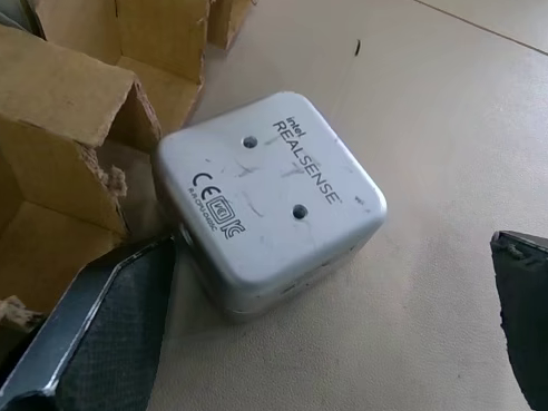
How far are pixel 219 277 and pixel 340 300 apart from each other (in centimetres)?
3.7

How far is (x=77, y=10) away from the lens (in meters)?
0.090

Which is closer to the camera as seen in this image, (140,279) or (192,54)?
(140,279)

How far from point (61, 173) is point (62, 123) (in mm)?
13

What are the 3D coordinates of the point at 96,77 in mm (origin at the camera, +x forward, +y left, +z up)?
(79, 31, 22)

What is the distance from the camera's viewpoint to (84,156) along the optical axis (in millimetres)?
76

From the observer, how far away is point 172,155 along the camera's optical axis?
0.281 feet

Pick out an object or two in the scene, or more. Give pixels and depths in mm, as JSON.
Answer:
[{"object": "cardboard divider tray", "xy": [62, 106], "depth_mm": 75}]

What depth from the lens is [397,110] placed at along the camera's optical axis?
13.2cm

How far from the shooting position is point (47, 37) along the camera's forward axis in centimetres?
8.3

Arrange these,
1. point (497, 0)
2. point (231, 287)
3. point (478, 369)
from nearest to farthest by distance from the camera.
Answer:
point (231, 287) < point (478, 369) < point (497, 0)

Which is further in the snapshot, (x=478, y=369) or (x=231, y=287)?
(x=478, y=369)

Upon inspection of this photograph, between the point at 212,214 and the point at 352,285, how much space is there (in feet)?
0.137

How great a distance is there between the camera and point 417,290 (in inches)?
4.20

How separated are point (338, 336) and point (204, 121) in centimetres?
5.5

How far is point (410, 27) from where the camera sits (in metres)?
0.152

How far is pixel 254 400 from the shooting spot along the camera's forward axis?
0.295 feet

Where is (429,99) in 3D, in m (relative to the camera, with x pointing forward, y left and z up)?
(0.137, -0.049, 0.033)
